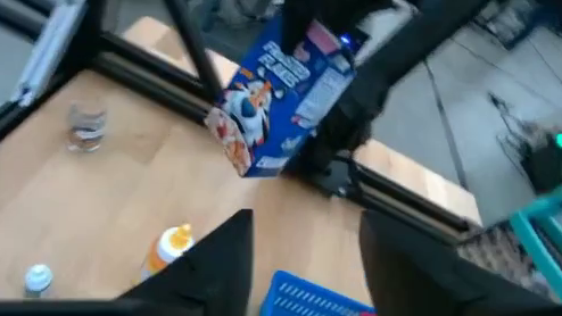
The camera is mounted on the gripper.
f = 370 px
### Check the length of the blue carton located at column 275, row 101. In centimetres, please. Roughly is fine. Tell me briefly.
Approximately 13 cm.

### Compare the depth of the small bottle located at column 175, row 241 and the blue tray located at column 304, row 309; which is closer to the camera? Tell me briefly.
The nearer one is the small bottle.

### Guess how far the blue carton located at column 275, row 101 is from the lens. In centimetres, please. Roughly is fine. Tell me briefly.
I'd estimate 29 cm.

